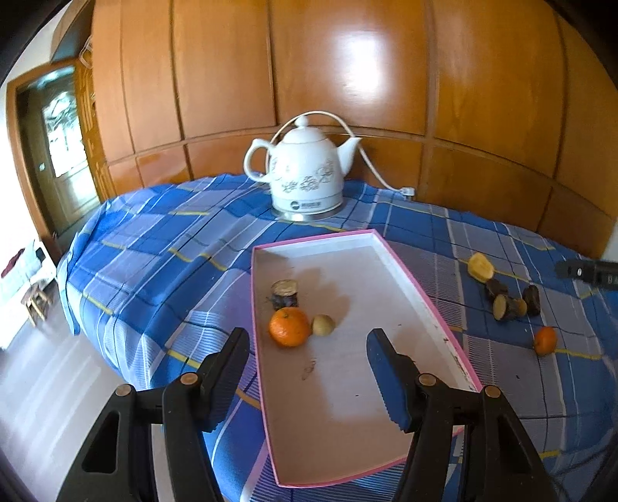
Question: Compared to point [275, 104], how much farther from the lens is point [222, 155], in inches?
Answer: around 5.9 inches

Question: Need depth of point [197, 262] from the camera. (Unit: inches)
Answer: around 13.3 inches

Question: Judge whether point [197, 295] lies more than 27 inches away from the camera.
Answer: no

